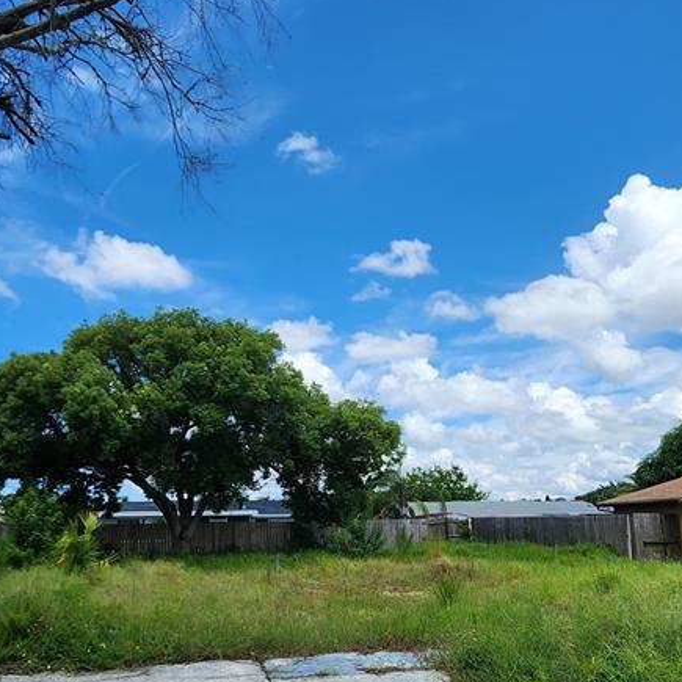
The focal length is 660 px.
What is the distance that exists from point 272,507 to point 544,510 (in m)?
20.1

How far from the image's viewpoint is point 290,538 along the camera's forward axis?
925 inches

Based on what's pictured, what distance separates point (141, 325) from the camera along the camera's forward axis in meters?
20.9

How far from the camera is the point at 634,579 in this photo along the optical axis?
9.27m

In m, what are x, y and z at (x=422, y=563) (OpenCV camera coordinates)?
(1.93, 5.34, 15.02)

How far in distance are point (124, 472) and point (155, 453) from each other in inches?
83.3

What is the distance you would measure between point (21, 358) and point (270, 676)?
1763cm

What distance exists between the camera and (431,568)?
536 inches

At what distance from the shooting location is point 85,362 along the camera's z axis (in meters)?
19.5

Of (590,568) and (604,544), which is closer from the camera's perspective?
(590,568)

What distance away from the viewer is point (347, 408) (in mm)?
23137

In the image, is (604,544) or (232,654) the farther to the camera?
(604,544)

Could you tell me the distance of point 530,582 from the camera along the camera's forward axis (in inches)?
392

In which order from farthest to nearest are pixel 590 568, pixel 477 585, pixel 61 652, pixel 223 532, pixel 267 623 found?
pixel 223 532
pixel 590 568
pixel 477 585
pixel 267 623
pixel 61 652

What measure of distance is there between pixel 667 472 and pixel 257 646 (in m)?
38.1

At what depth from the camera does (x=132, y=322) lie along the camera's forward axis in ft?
69.3

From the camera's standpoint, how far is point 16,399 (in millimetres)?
18791

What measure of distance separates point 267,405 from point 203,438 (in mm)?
2233

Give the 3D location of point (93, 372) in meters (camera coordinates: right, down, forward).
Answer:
(-7.22, 1.01, 18.85)

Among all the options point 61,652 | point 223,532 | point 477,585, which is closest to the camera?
point 61,652

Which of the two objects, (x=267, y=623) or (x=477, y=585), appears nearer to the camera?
(x=267, y=623)

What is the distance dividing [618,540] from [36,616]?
16.8 meters

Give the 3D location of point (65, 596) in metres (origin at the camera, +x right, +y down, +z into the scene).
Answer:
(-3.28, 3.04, 7.26)
